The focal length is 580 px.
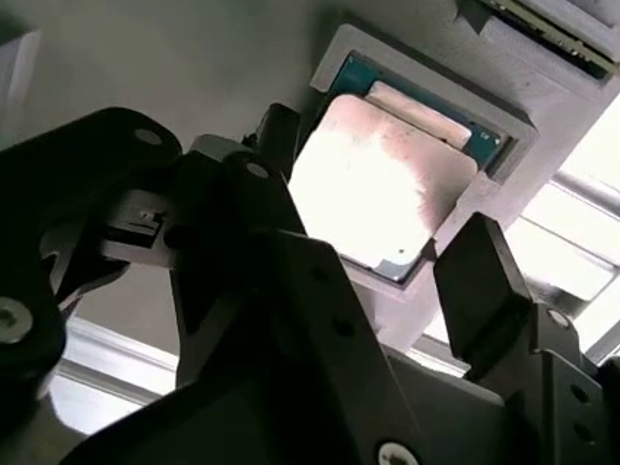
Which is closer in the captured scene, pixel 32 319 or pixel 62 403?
pixel 32 319

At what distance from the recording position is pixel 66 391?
0.778 ft

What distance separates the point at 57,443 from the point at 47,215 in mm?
33

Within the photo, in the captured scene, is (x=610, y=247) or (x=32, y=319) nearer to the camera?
(x=32, y=319)

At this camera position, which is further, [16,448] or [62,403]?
[62,403]

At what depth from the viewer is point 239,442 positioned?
0.069 meters

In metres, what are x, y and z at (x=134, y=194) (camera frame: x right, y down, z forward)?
(-0.032, -0.007, 0.107)

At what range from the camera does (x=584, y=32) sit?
119 mm

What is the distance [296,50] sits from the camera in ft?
0.490

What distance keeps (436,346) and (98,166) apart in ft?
0.493

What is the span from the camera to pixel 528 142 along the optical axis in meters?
0.145

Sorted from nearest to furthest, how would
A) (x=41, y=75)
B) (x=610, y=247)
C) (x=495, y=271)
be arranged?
(x=495, y=271) → (x=41, y=75) → (x=610, y=247)

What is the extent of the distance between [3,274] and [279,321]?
36 millimetres

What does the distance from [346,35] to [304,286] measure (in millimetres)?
73

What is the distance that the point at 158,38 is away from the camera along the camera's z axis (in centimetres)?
15.0

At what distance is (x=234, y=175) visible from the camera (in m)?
0.112

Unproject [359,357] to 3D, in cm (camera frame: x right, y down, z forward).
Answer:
(0.7, 1.7, 7.9)

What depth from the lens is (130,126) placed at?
111mm

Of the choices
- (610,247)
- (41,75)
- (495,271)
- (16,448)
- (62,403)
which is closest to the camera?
(16,448)

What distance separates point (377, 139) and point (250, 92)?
38 millimetres

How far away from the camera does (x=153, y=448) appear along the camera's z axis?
0.063m

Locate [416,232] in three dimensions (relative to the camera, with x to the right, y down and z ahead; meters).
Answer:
(0.029, 0.000, 0.159)

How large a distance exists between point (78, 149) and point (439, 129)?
86 mm
